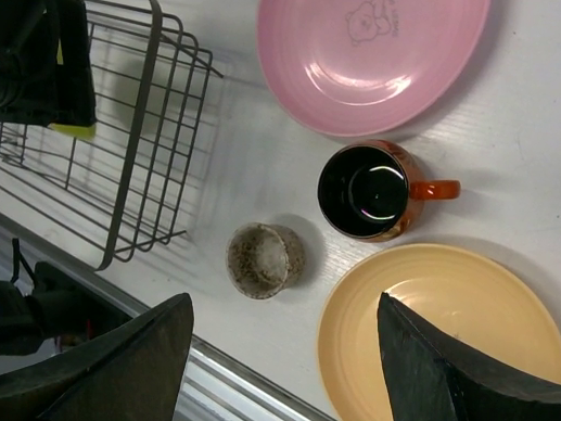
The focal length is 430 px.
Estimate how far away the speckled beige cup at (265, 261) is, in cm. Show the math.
Real size ≈ 7.6 cm
Edge pixels: (227, 261), (304, 261)
Apparent size = 304 - 227 = 77 px
Depth = focal length × real size / apparent size = 430 × 7.6 / 77 = 42.4 cm
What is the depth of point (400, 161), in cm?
30.9
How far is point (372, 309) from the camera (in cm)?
38.7
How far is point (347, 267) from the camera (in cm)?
40.0
